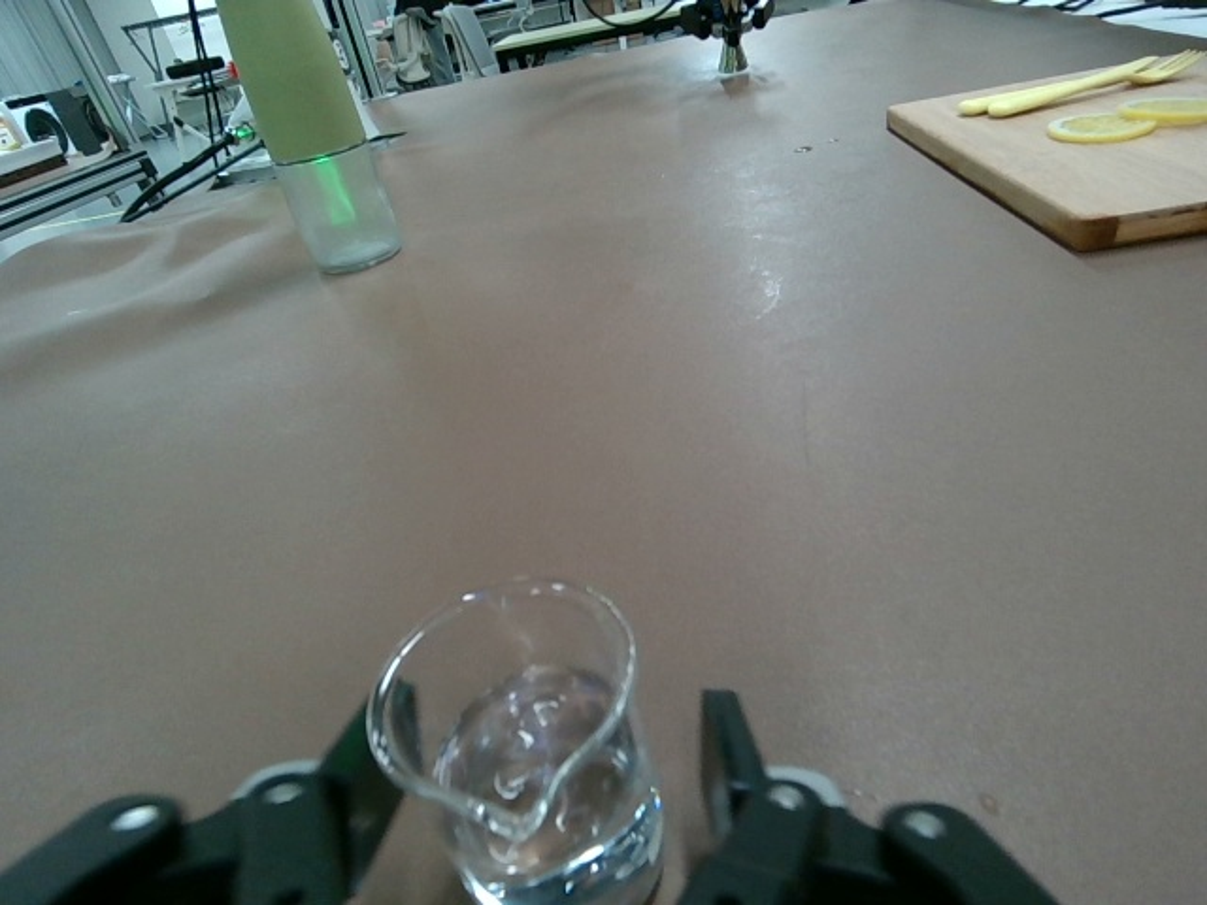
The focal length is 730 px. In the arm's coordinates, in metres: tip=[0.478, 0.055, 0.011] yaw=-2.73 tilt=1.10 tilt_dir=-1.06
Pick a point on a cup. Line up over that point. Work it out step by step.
Cup: pixel (500, 717)
Spot straight below the gripper: (559, 721)
Error right in the picture ≈ -0.010 m
Error up in the picture ≈ -0.005 m
Picture right, in the arm's axes = (cos(yaw), sin(yaw)) = (cos(-2.73), sin(-2.73)) = (-0.916, -0.400)
Picture up, in the arm's axes = (-sin(yaw), cos(yaw)) = (0.400, -0.916)
Move = error right × picture right + error up × picture up = -0.010 × (-0.916, -0.400) + (-0.005) × (0.400, -0.916) = (0.007, 0.009) m
New position = tip + move = (0.478, 0.055) + (0.007, 0.009) = (0.485, 0.064) m
Length of the move = √(0.007² + 0.009²) = 0.011 m
Lined up already (within 0.02 m)? 0.011 < 0.02, so yes
